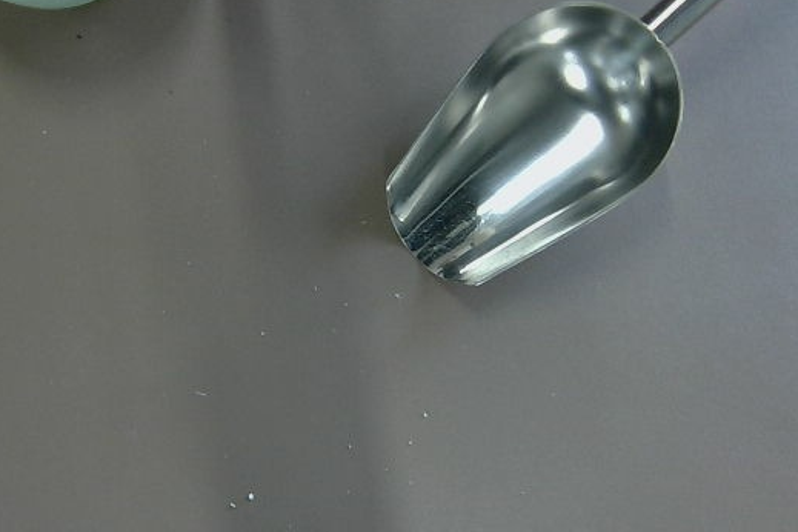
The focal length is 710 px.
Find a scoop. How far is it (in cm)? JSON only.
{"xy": [535, 137], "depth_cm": 33.7}
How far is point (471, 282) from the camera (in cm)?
35.0
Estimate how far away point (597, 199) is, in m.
0.332
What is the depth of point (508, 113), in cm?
33.8
